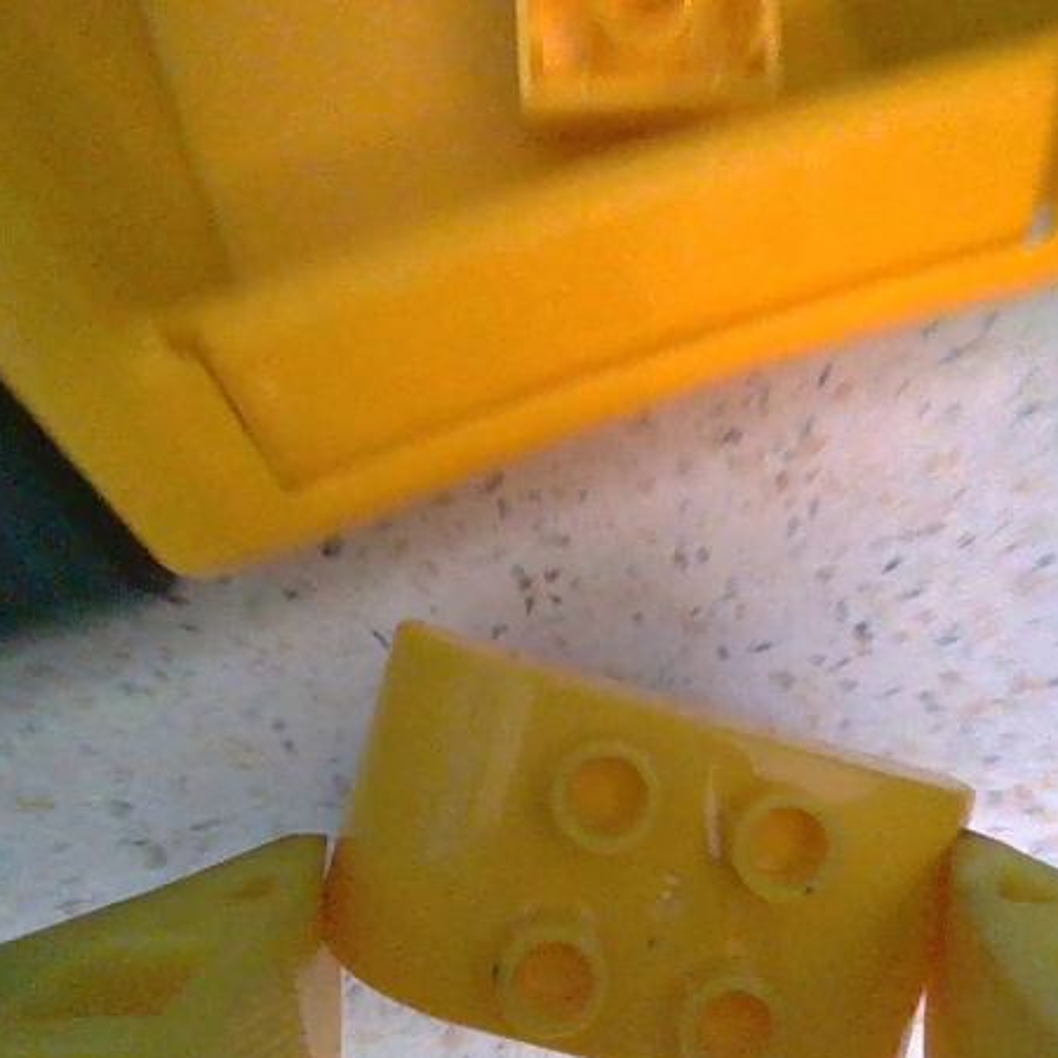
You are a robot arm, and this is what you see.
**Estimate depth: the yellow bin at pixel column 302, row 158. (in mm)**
The camera is 129 mm from the yellow bin at pixel column 302, row 158.

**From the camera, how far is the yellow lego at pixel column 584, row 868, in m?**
The camera is 0.080 m from the yellow lego at pixel column 584, row 868.

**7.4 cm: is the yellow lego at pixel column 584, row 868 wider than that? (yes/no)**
no

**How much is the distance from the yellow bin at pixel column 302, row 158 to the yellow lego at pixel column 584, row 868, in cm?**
About 10.6 cm.

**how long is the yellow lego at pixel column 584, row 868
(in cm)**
close to 5.5 cm

